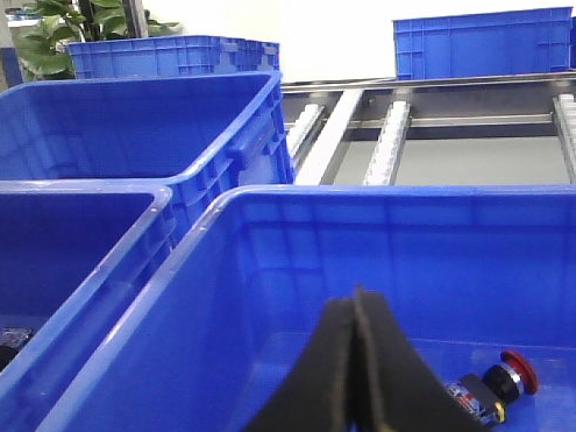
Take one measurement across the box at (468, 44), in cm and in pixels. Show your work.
True size ≈ 42.6 cm
Endpoints: (395, 50), (569, 38)
Apparent size = sqrt((569 - 395)^2 + (50 - 38)^2) = 174 px
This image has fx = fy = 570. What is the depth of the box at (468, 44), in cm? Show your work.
Depth = focal length * true size / apparent size = 570 * 42.6 / 174 = 139.6 cm
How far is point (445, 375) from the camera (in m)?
0.494
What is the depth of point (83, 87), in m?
0.860
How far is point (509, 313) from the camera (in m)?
0.497
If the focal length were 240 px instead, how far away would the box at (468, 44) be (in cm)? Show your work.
Depth = focal length * true size / apparent size = 240 * 42.6 / 174 = 58.8 cm
